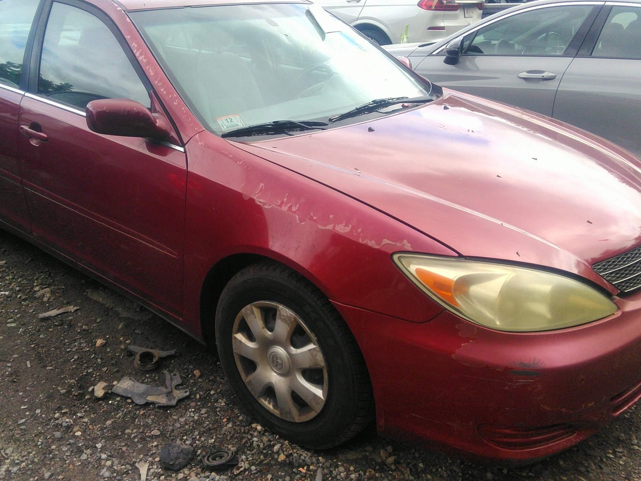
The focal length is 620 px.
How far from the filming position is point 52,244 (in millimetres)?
3250

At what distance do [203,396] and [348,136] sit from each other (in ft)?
4.22

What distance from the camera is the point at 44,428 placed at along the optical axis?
2.49 m

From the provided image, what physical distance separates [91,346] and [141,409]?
0.61 metres

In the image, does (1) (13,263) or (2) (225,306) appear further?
(1) (13,263)

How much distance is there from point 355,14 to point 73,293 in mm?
6243

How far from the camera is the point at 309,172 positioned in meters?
2.20

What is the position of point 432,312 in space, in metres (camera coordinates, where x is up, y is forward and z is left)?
(-0.21, 1.88, -0.33)

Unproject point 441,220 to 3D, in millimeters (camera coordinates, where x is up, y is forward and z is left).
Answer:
(63, 1991, -382)

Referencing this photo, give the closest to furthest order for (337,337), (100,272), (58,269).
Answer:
(337,337) < (100,272) < (58,269)

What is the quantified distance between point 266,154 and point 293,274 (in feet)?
1.58

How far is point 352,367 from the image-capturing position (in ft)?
6.76

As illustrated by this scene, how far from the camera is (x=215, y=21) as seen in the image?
297 centimetres

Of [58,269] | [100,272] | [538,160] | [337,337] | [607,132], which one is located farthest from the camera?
[607,132]

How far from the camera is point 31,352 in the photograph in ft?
9.83

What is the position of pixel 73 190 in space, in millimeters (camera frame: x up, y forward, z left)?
(239, 2898, 1176)

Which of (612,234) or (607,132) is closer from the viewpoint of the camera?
(612,234)

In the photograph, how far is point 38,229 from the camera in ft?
10.8

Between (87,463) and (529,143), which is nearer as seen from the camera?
(87,463)

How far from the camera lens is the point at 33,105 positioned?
305cm

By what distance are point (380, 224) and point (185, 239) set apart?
2.89 feet

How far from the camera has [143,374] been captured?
286cm

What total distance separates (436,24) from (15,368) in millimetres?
6899
